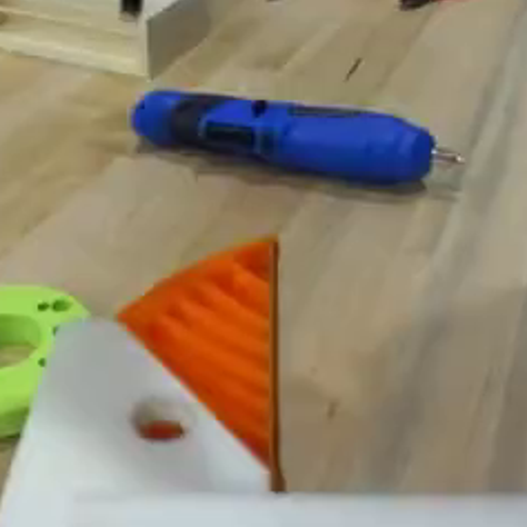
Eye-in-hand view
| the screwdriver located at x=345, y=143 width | 4.1 cm |
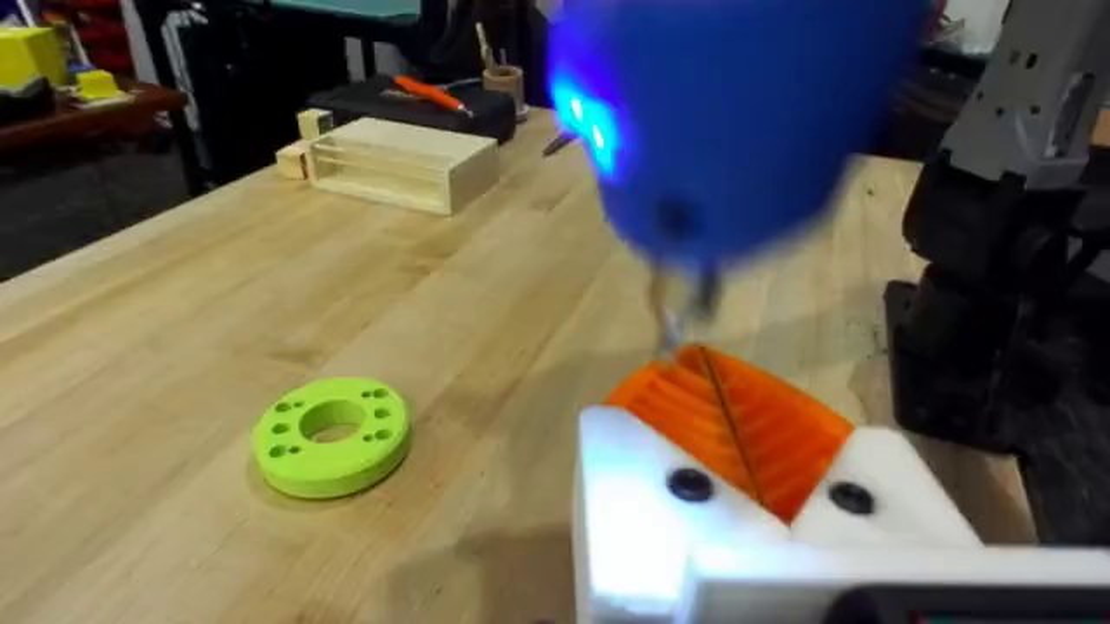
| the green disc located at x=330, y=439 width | 8.5 cm |
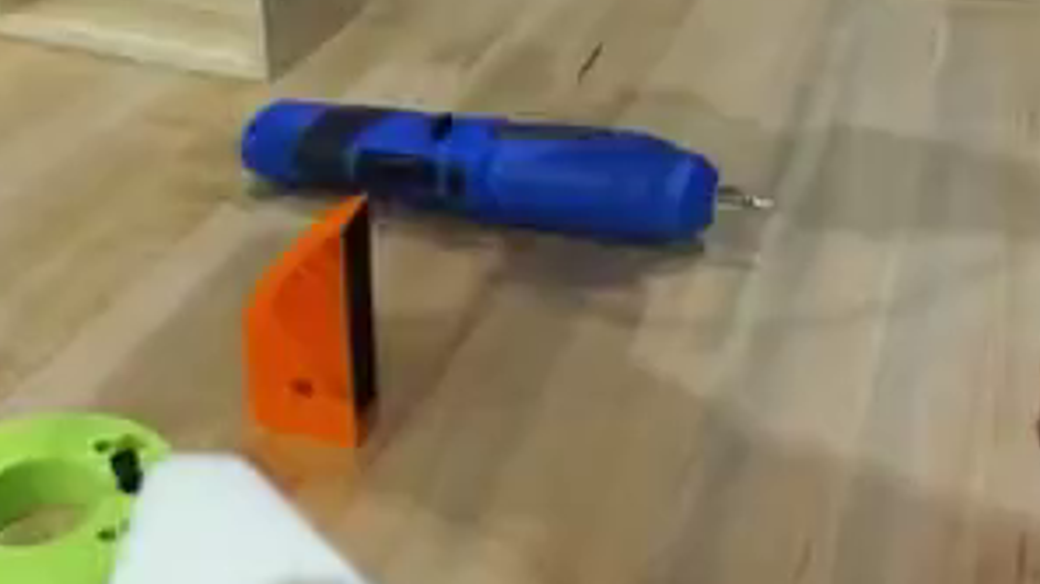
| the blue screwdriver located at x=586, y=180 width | 4.2 cm |
